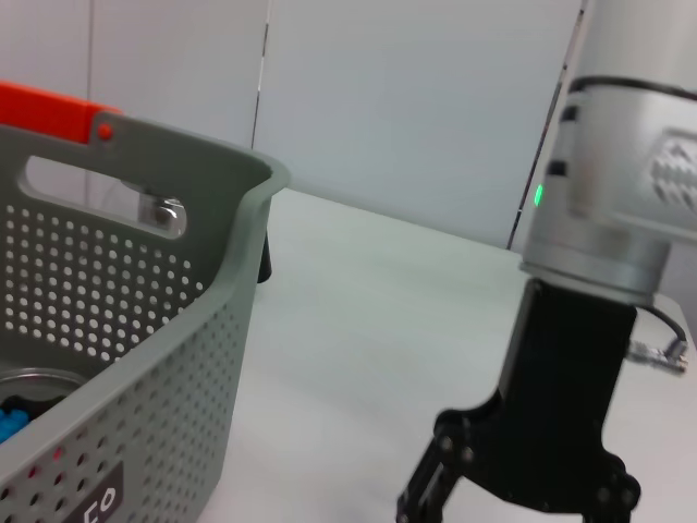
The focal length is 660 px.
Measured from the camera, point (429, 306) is 66.7 centimetres away.
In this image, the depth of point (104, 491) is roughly 23.3 centimetres.
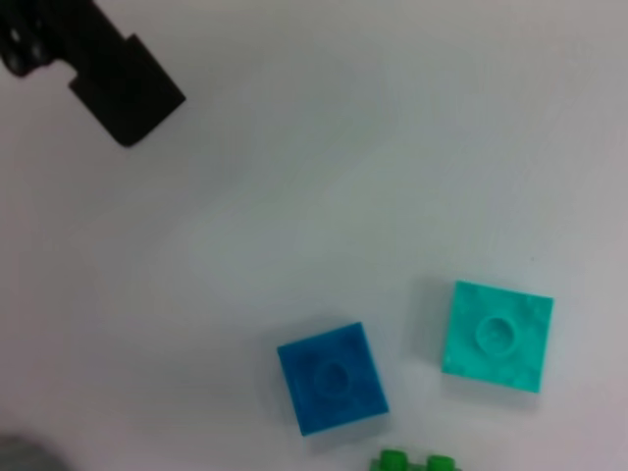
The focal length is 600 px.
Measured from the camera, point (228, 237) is 23.0 centimetres away.
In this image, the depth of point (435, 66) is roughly 22.5 centimetres.
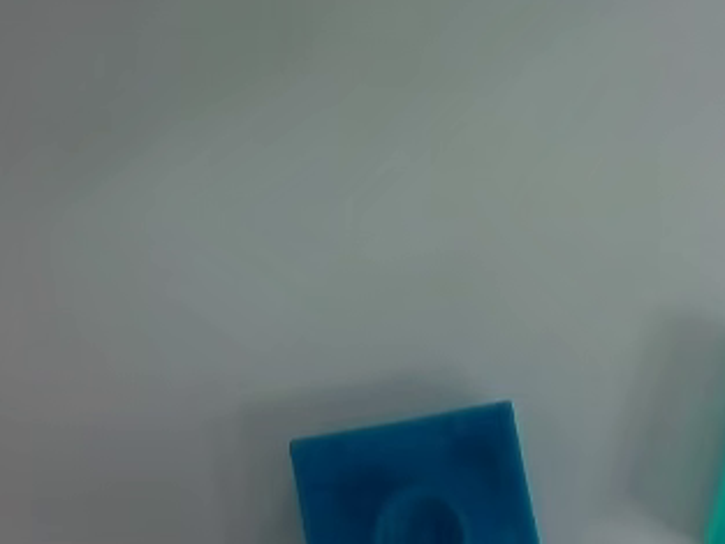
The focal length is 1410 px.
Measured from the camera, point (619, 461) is 20.4 centimetres away.
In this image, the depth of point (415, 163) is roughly 21.3 centimetres.
